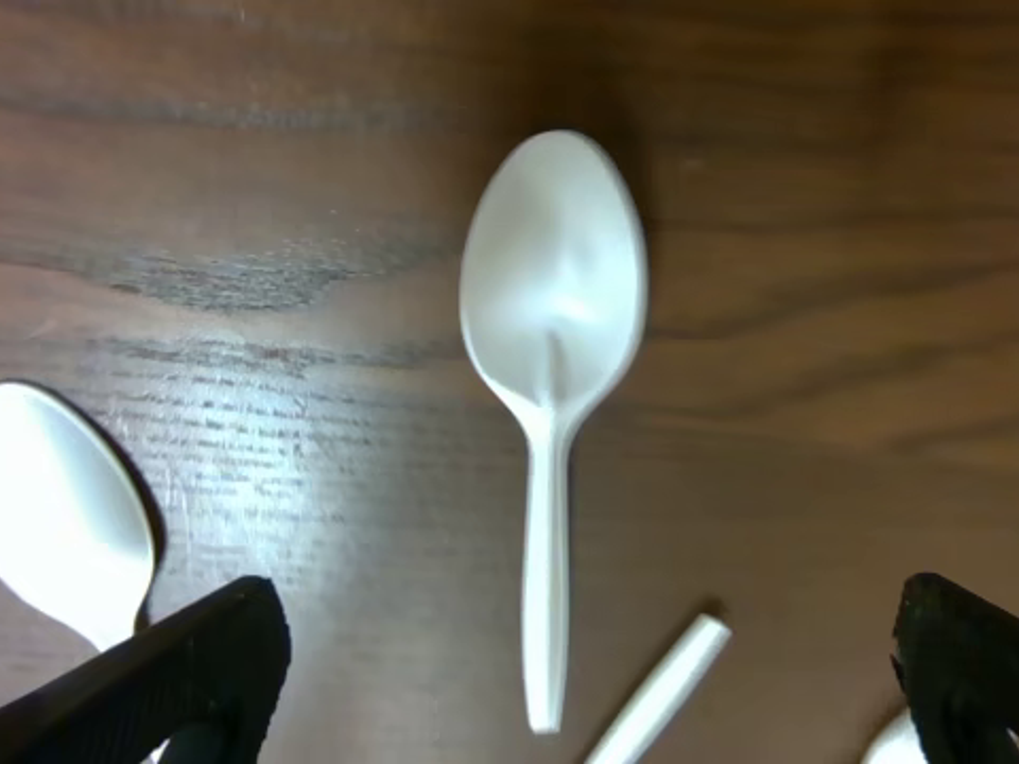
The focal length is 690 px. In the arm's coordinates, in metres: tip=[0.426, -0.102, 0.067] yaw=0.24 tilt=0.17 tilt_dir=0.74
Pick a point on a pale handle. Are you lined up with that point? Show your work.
Pale handle: pixel (548, 474)
Spot straight below the gripper: (536, 434)
Offset right in the picture ≈ 0.003 m
Offset up in the picture ≈ -0.014 m
Picture right, in the arm's axes = (cos(yaw), sin(yaw)) = (cos(0.24), sin(0.24)) = (0.971, 0.238)
Picture up, in the arm's axes = (-sin(yaw), cos(yaw)) = (-0.238, 0.971)
Move = offset right × picture right + offset up × picture up = 0.003 × (0.971, 0.238) + (-0.014) × (-0.238, 0.971) = (0.006, -0.013) m
New position = tip + move = (0.426, -0.102) + (0.006, -0.013) = (0.432, -0.115) m
Distance to move = √(0.006² + (-0.013)²) = 0.014 m
Lined up (within 0.02 m)? 0.014 < 0.02, so yes
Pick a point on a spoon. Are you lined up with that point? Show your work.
Spoon: pixel (553, 266)
Spot straight below the gripper: (536, 434)
Offset right in the picture ≈ 0.003 m
Offset up in the picture ≈ 0.038 m
Picture right, in the arm's axes = (cos(yaw), sin(yaw)) = (cos(0.24), sin(0.24)) = (0.971, 0.238)
Picture up, in the arm's axes = (-sin(yaw), cos(yaw)) = (-0.238, 0.971)
Move = offset right × picture right + offset up × picture up = 0.003 × (0.971, 0.238) + 0.038 × (-0.238, 0.971) = (-0.006, 0.038) m
New position = tip + move = (0.426, -0.102) + (-0.006, 0.038) = (0.420, -0.064) m
Distance to move = √((-0.006)² + 0.038²) = 0.038 m
Lined up (within 0.02 m)? 0.038 ≥ 0.02, so no
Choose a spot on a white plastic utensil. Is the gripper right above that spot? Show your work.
White plastic utensil: pixel (47, 489)
Spot straight below the gripper: (536, 434)
Offset right in the picture ≈ -0.112 m
Offset up in the picture ≈ -0.013 m
Picture right, in the arm's axes = (cos(yaw), sin(yaw)) = (cos(0.24), sin(0.24)) = (0.971, 0.238)
Picture up, in the arm's axes = (-sin(yaw), cos(yaw)) = (-0.238, 0.971)
Move = offset right × picture right + offset up × picture up = -0.112 × (0.971, 0.238) + (-0.013) × (-0.238, 0.971) = (-0.106, -0.039) m
New position = tip + move = (0.426, -0.102) + (-0.106, -0.039) = (0.320, -0.141) m
Distance to move = √((-0.106)² + (-0.039)²) = 0.113 m
Lined up (within 0.02 m)? 0.113 ≥ 0.02, so no
